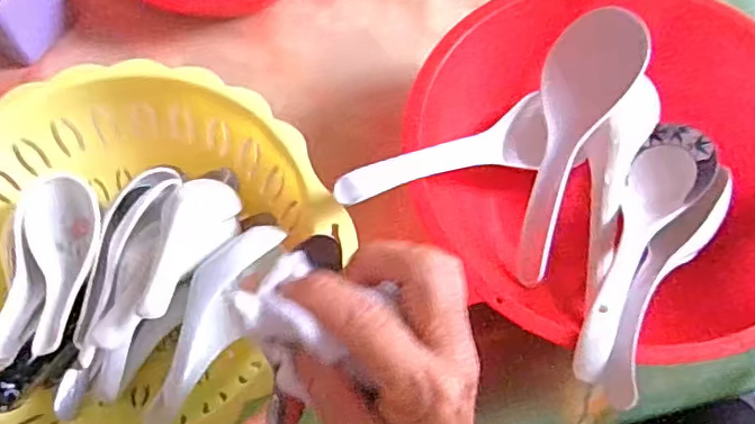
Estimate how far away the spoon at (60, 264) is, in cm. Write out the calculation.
Edges: (49, 176), (58, 348)
Physical span across the view ≈ 10.1 cm
Apparent span = sqrt((58 - 49)^2 + (348 - 176)^2) = 172 px
Focal length ≈ 660 px
Depth = focal length * physical span / apparent span = 660 * 10.1 / 172 = 38.8 cm
